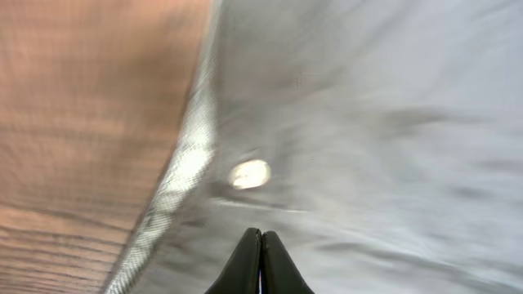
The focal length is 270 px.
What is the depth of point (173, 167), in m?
0.152
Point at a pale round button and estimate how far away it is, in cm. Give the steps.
Location: (249, 175)
Endpoints: (229, 177), (269, 171)
Apparent size = sqrt((269 - 229)^2 + (177 - 171)^2) = 40 px
Real size ≈ 2.5 cm
Distance = focal length * real size / apparent size = 270 * 2.5 / 40 = 16.9 cm
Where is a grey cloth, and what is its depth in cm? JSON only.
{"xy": [371, 86], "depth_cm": 17.3}
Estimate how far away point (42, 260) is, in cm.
14.3
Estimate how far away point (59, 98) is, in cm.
13.4
